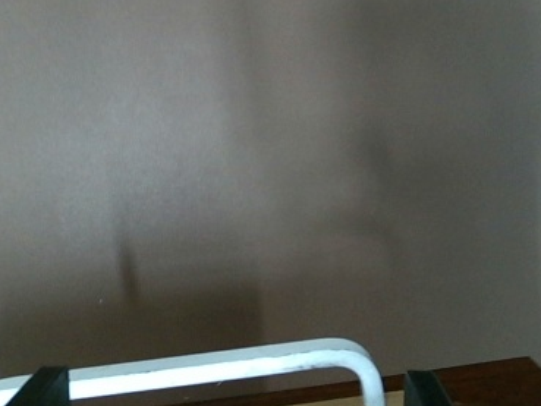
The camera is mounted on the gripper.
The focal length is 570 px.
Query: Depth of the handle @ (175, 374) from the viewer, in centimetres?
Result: 22.5
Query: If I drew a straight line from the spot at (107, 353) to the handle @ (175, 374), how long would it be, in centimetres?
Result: 16.8
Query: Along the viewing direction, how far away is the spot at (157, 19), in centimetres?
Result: 33.3
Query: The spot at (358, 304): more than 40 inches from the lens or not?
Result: No.
